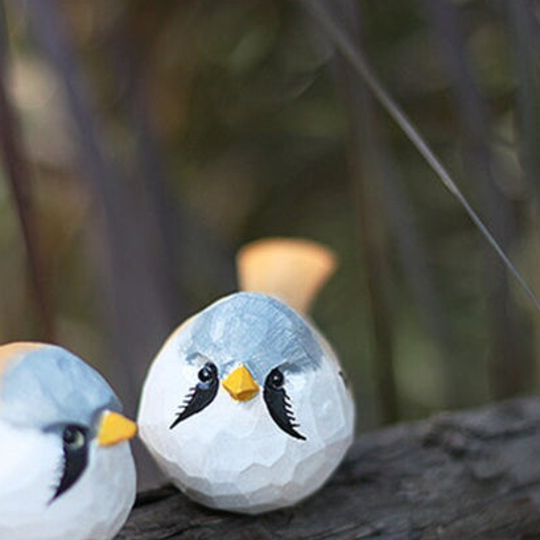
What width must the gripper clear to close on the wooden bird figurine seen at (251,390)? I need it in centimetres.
4.6
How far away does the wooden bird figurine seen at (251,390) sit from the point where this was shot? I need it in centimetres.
34.6
